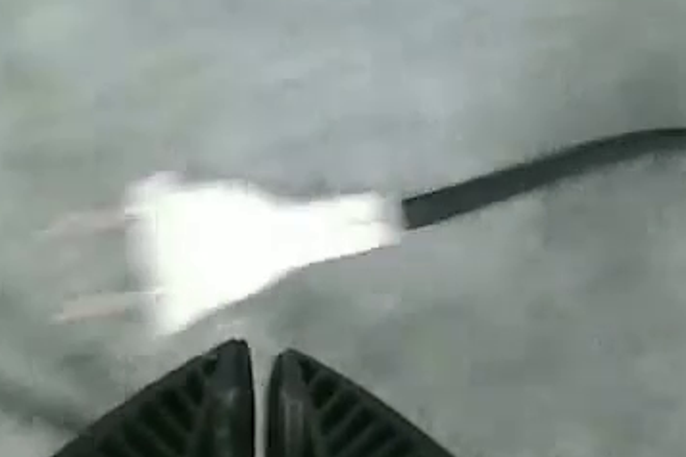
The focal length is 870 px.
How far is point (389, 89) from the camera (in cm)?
14.8
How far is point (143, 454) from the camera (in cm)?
10.4
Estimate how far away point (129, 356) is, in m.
0.15
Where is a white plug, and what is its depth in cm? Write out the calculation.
Position in the image: (208, 242)
Endpoints: (197, 182), (244, 296)
Span in pixels = sqrt((244 - 197)**2 + (296 - 182)**2) = 123 px
Physical span ~ 2.3 cm
Distance = focal length * physical span / span in pixels = 870 * 2.3 / 123 = 16.3 cm
